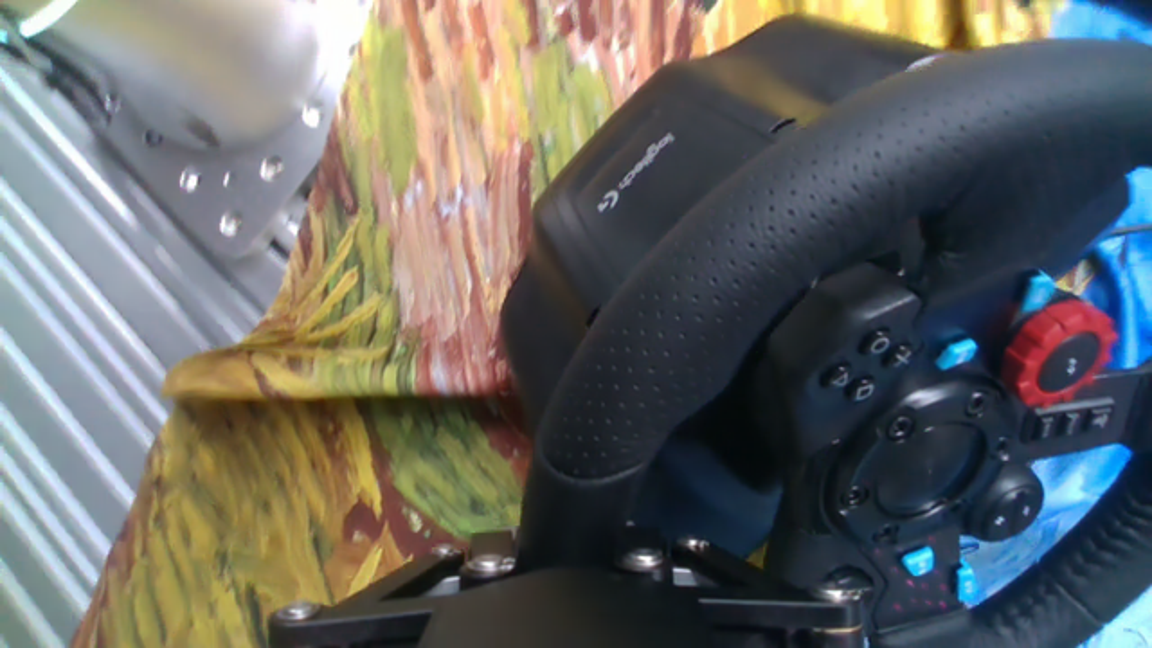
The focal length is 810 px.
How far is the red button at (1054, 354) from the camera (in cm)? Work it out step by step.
True size ≈ 3.3 cm
Edge pixels: (1018, 392), (1099, 310)
Apparent size = √((1099 − 1018)² + (392 − 310)²) = 115 px
Depth = focal length × true size ÷ apparent size = 810 × 3.3 ÷ 115 = 23.2 cm
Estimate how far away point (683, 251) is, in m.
0.192
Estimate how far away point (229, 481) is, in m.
0.541
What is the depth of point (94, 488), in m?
0.590
